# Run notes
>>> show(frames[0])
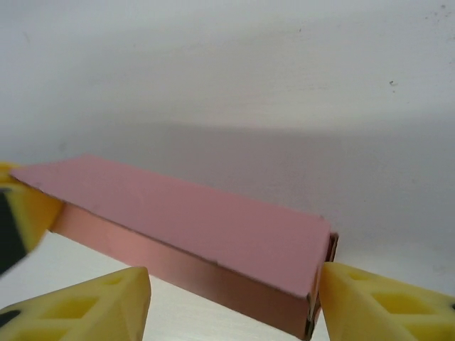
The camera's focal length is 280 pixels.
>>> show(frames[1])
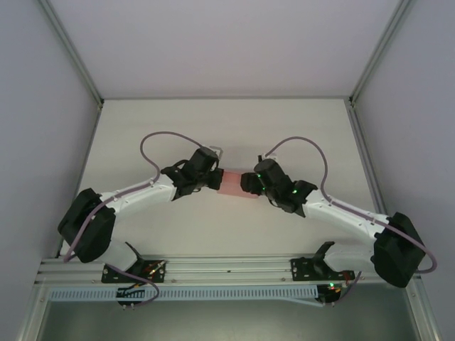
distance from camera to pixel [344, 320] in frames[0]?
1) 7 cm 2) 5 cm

1

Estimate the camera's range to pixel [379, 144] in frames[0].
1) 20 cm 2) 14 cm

1

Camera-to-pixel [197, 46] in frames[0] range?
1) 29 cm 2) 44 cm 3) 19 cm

1

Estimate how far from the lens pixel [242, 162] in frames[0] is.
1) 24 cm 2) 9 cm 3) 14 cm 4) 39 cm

1

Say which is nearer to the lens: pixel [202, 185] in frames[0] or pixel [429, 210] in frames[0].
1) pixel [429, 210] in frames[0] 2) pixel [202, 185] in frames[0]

1

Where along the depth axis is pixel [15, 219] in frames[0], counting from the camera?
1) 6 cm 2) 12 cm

2

